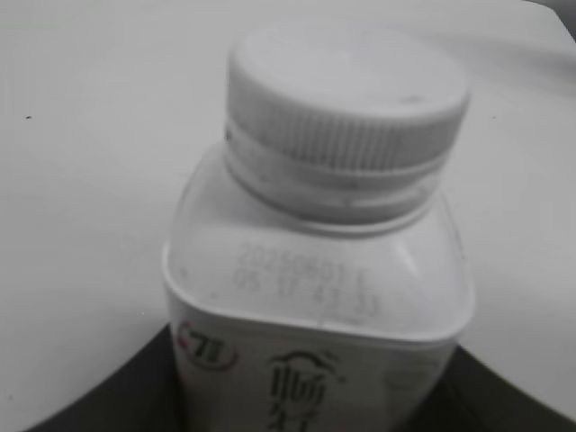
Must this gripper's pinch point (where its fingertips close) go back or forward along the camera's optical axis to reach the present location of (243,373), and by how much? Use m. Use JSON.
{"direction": "back", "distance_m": 0.041}

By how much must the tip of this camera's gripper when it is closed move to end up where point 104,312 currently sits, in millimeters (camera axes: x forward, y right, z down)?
(38, -67, 4)

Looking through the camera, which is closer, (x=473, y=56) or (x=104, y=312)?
(x=104, y=312)

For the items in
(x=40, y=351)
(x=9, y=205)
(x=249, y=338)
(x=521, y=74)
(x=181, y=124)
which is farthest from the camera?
(x=521, y=74)

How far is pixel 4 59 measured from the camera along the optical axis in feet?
0.920

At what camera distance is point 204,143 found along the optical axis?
0.793ft

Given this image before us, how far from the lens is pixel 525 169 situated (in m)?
0.260

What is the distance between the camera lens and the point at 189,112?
0.262m

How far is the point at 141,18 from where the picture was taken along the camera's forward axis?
14.17 inches

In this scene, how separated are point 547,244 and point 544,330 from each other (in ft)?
0.185

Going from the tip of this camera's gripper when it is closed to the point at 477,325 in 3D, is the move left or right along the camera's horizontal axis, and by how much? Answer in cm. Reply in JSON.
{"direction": "right", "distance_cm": 7.0}

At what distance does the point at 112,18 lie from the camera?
1.155 feet

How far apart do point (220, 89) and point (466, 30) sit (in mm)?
277

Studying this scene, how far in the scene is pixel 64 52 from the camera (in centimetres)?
29.8

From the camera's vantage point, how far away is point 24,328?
14.9cm

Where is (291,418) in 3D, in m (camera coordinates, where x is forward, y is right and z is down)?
(0.083, 0.001, 0.041)

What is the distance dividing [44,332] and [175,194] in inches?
3.13

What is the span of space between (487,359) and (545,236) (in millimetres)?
86

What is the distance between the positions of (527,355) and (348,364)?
11.9cm

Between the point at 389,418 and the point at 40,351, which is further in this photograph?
the point at 40,351

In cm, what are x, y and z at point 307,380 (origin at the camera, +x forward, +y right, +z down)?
(7.8, 0.3, 3.1)

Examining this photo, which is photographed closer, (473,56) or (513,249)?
(513,249)

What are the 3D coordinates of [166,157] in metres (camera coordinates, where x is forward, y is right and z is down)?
(0.227, -0.062, -0.023)

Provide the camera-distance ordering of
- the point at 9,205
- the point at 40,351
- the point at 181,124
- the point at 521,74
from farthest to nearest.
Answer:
the point at 521,74 > the point at 181,124 > the point at 9,205 > the point at 40,351

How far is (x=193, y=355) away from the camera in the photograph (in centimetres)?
8.3

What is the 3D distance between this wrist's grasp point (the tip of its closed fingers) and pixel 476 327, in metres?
0.086
